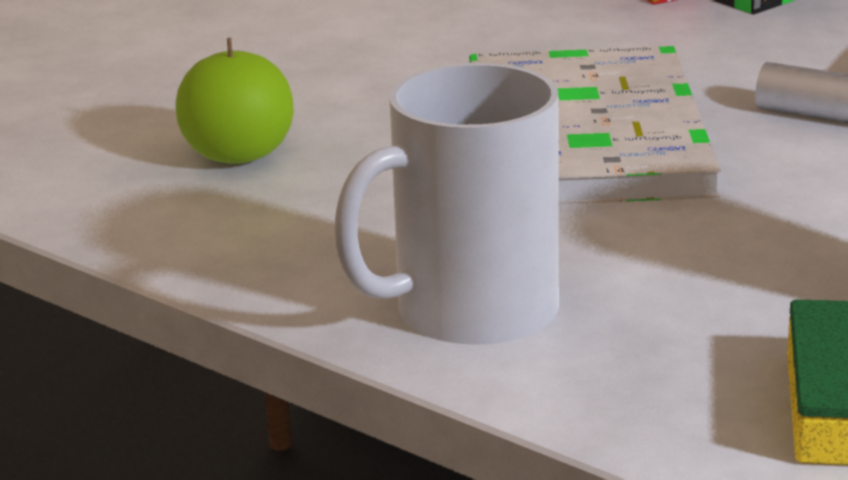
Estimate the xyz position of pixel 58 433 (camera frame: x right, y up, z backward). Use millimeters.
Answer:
(-470, -249, -2542)

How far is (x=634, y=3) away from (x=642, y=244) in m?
0.345

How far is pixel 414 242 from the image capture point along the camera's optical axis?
87.5 cm

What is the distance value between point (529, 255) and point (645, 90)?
0.258 m

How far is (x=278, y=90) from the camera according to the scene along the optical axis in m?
1.046

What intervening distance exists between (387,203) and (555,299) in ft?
0.485

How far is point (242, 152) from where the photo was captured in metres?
1.045

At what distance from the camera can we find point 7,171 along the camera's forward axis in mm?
1069

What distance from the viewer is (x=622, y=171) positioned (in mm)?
1006

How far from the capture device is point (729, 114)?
1.106m

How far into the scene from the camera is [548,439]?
0.811 meters

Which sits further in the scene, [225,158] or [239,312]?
[225,158]

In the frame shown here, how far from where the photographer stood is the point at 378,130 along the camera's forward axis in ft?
3.617

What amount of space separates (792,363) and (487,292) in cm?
13.8

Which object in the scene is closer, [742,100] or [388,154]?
[388,154]

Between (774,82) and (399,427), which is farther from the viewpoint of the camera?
(774,82)

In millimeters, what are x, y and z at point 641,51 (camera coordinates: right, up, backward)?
(127, 110, -1155)

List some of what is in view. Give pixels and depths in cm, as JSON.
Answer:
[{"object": "book", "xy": [623, 124], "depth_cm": 106.0}]
